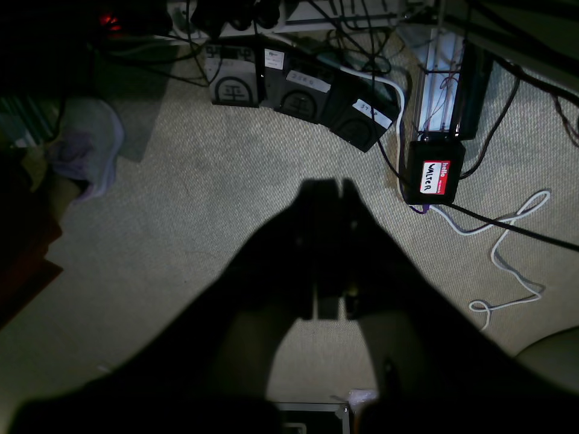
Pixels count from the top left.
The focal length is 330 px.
[request] please estimate depth for pixel column 207, row 138
[reply] 54.0 centimeters.
[request] Pixel column 180, row 249 closer than 100 centimeters to the lens? Return a boolean.
[reply] True
[request] If I'm looking through this camera, how far away is pixel column 503, row 246?
[reply] 62.6 centimeters.
[request] Where along the depth axis is pixel column 477, row 268, counting from the camera?
[reply] 64.2 centimeters.
[request] How much distance separates the camera from pixel column 137, row 185?
[reply] 61.4 centimeters.
[request] Depth check: is pixel column 150, row 265 in front of pixel column 544, row 210 from the camera's point of view? Return a boolean.
[reply] False
